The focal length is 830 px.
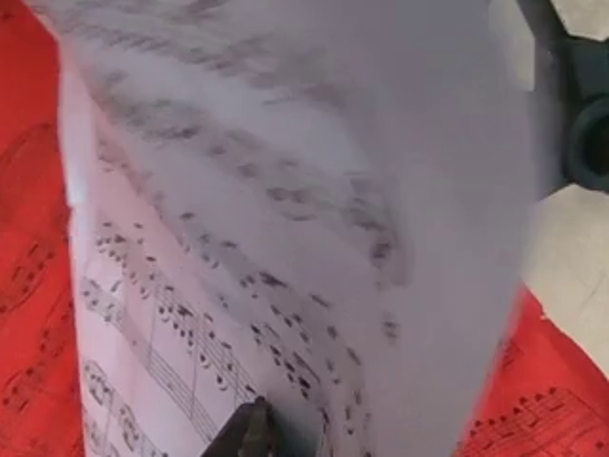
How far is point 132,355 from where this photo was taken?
0.173m

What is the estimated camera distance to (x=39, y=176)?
22.1 centimetres

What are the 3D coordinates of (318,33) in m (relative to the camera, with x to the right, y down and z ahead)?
(0.002, -0.023, 0.098)

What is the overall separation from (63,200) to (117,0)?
107 mm

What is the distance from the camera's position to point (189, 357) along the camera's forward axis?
0.149m

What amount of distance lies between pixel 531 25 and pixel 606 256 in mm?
155

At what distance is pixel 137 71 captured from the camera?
0.132 metres

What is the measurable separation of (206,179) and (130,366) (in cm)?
6.4

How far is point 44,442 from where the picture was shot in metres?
0.254

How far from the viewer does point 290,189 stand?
0.110 meters

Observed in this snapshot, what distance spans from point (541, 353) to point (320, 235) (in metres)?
0.132

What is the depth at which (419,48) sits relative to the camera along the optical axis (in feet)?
0.288

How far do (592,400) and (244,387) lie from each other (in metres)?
0.127

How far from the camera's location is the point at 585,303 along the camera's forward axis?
0.336 meters

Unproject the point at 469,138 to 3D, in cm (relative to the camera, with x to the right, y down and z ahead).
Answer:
(1.7, -0.9, 8.4)

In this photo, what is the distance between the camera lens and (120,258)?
176mm

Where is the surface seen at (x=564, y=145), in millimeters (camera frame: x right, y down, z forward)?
(60, -19, 192)

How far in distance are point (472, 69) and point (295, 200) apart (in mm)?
34
